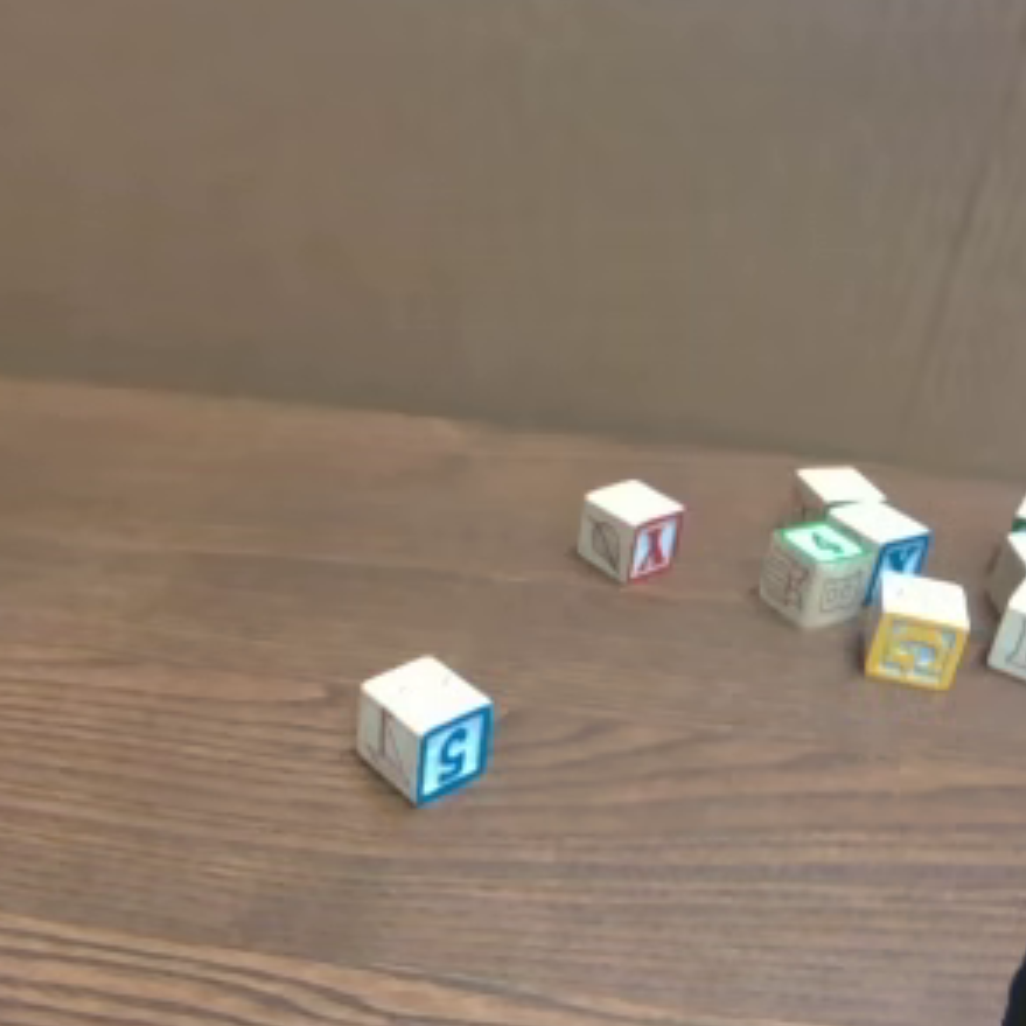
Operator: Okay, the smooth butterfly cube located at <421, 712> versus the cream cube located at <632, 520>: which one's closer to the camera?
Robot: the smooth butterfly cube
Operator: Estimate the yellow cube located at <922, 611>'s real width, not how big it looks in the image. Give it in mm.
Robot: 33 millimeters
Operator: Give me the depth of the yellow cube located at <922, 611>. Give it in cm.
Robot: 41.5 centimeters
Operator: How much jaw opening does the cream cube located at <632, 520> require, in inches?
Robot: 1.6 inches
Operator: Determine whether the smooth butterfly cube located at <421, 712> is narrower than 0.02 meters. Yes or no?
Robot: no
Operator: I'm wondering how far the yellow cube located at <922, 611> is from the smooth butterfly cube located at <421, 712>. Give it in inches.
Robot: 7.8 inches
